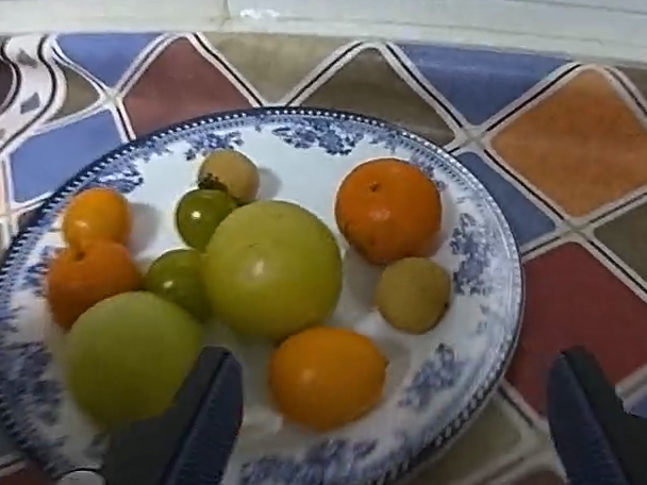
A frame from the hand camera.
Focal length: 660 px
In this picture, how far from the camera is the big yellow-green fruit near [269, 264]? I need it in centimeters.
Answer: Around 21.2 centimeters.
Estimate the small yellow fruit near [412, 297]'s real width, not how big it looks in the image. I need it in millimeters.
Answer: roughly 25 millimeters
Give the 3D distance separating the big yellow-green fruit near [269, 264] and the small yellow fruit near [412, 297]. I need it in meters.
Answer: approx 0.052 meters
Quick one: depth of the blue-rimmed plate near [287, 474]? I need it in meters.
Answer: About 0.184 meters from the camera.
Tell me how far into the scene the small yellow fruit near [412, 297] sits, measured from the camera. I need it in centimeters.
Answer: About 22.8 centimeters.
